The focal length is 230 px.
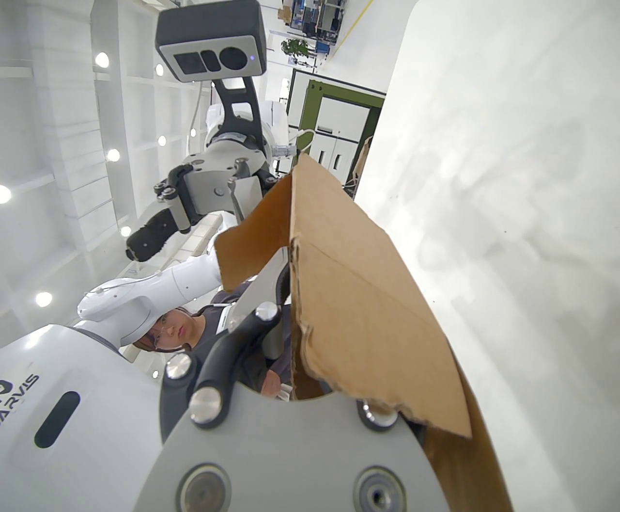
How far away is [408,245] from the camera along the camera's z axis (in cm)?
34.9

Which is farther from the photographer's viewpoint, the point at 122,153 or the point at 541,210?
the point at 122,153

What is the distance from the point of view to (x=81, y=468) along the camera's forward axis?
238 mm

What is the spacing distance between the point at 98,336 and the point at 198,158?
42.8cm

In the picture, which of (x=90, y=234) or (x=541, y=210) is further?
(x=90, y=234)

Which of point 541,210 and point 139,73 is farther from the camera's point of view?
point 139,73

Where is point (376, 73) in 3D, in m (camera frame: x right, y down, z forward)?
(0.785, -1.843, 2.410)

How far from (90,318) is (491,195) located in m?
0.671

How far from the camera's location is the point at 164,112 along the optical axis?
5.141 meters

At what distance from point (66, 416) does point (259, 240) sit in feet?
1.184

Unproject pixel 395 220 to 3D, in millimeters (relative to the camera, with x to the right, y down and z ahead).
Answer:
(159, -40, 395)

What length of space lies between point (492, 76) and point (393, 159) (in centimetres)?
20.9

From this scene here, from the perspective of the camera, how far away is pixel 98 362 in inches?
13.03

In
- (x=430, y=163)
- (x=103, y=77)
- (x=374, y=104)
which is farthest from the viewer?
(x=103, y=77)

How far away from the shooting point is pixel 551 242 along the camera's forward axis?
0.159 m

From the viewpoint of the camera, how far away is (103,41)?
136.81 inches

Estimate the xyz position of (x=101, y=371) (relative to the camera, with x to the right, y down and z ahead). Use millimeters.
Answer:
(-304, 191, 323)

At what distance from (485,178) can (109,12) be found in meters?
5.871

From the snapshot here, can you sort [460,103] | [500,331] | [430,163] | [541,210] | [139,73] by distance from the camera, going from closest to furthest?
[541,210], [500,331], [460,103], [430,163], [139,73]

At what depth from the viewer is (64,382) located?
0.277 m

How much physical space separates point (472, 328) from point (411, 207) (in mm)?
195

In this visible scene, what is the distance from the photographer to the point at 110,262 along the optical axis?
4521 millimetres

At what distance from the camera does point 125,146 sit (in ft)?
13.863
